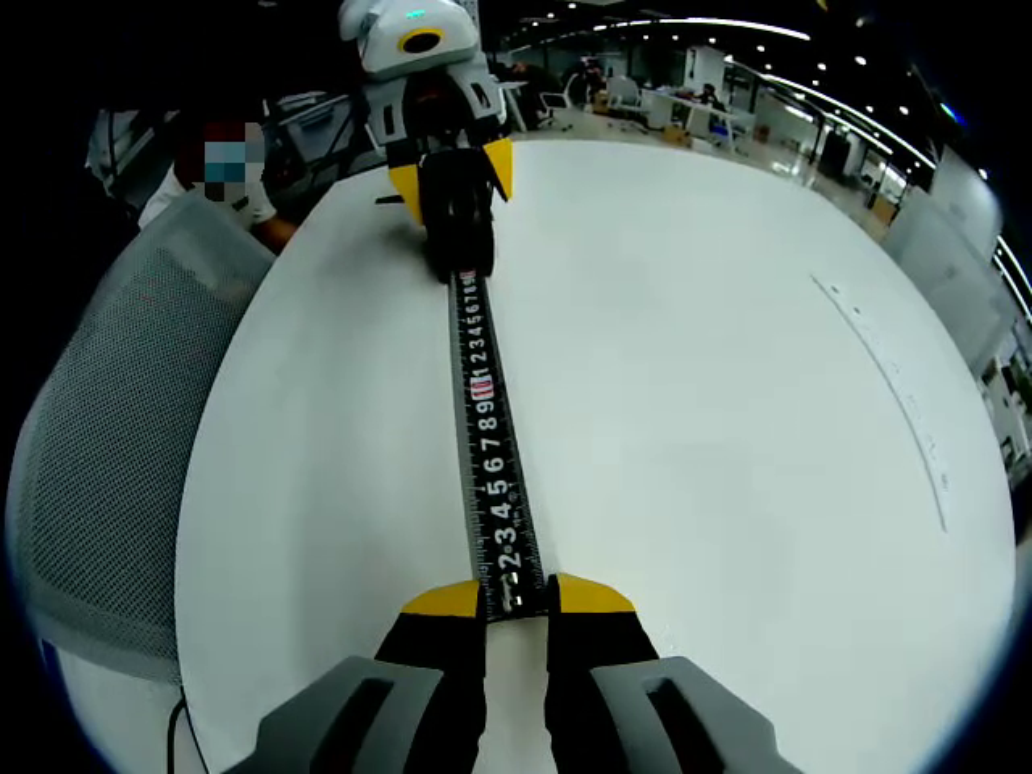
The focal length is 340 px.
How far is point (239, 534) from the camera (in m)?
0.132
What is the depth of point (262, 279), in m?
0.286
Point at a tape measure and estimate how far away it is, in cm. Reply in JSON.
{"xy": [503, 544], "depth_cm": 12.2}
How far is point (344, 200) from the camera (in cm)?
36.1
